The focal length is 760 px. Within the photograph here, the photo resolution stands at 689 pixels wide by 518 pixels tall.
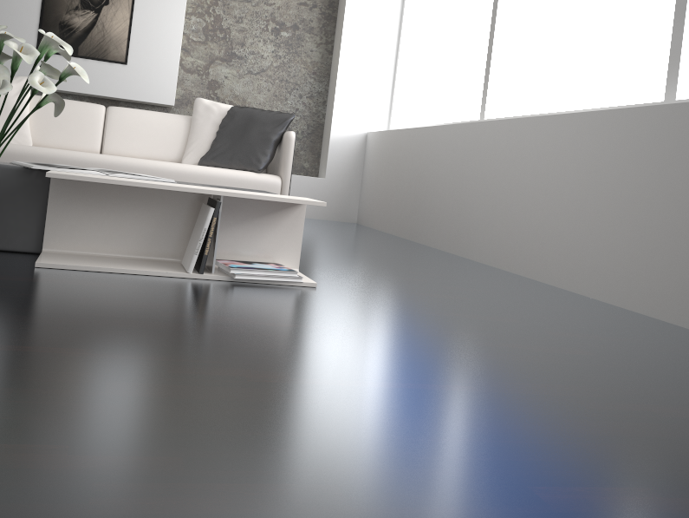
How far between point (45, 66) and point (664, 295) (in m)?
2.48

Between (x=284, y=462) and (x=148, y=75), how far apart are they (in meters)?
6.00

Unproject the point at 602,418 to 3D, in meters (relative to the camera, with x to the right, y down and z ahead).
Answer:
(0.51, 0.31, 1.55)

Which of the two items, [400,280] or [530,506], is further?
[400,280]

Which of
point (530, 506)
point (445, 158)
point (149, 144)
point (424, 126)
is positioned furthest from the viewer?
point (424, 126)

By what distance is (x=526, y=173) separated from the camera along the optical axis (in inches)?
164

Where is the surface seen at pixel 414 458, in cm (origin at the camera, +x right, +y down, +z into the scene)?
(11, 30, 120)

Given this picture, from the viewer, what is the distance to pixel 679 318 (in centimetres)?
296

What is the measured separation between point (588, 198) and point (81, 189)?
7.42 feet

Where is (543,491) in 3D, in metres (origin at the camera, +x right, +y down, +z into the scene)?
(0.29, 0.33, 1.13)

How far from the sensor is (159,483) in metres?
1.00

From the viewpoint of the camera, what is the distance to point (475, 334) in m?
2.28

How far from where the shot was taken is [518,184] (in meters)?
4.25

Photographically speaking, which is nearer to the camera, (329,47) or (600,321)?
(600,321)

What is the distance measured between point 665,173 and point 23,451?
8.97ft

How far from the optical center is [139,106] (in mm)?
6852

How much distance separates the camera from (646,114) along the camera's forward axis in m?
3.21

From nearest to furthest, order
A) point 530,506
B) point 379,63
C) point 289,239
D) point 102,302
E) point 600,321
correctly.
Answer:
point 530,506
point 102,302
point 600,321
point 289,239
point 379,63

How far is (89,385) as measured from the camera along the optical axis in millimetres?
1363

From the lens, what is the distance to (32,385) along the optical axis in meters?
1.33

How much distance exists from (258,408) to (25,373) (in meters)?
0.42

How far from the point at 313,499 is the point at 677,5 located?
10.4ft

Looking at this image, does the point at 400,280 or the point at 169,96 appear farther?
the point at 169,96
